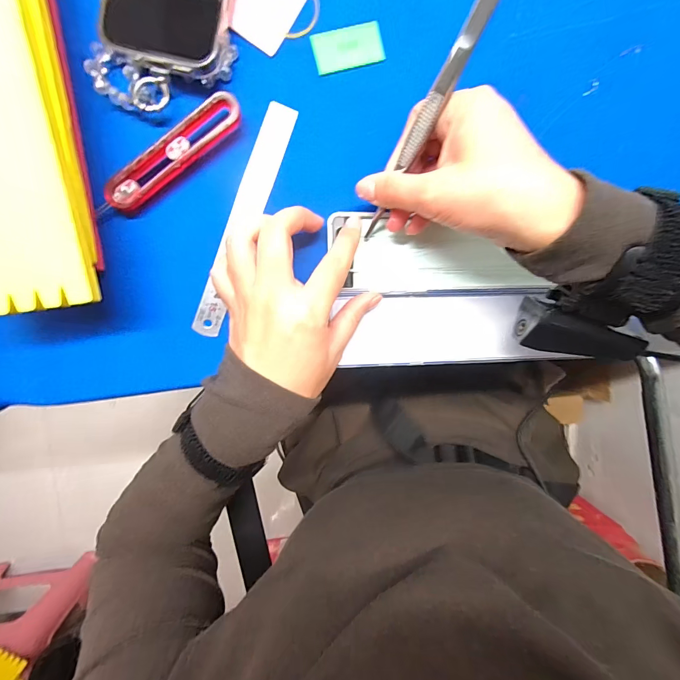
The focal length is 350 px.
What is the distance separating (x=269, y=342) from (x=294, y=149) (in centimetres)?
14.6

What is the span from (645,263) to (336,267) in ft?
0.517

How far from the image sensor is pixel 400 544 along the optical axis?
0.232 meters

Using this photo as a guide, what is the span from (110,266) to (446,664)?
312 millimetres

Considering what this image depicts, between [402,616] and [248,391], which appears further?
[248,391]

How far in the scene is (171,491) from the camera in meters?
0.253

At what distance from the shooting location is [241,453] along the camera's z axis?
22.7 cm

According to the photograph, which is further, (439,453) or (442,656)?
(439,453)

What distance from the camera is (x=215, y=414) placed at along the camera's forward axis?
0.224 metres

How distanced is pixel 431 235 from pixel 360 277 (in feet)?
0.203

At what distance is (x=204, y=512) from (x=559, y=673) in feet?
0.773

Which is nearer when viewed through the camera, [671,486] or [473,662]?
[473,662]

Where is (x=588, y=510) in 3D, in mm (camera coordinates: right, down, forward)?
(635, 433, 888)

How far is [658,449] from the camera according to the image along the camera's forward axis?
42.8 centimetres

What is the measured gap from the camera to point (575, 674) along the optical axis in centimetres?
14.2

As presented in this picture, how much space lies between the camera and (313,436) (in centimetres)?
47.0

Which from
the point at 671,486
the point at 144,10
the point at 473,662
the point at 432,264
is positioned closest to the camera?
the point at 473,662

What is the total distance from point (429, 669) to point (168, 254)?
303 mm

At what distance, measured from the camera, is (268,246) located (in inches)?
8.15

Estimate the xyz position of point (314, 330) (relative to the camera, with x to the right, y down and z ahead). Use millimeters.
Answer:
(-15, -6, 205)

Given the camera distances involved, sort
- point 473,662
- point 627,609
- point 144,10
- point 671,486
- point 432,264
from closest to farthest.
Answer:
point 473,662 < point 627,609 < point 432,264 < point 144,10 < point 671,486

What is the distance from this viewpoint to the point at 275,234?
8.11 inches

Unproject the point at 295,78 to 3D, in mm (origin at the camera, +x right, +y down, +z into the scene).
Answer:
(-32, -185, 246)
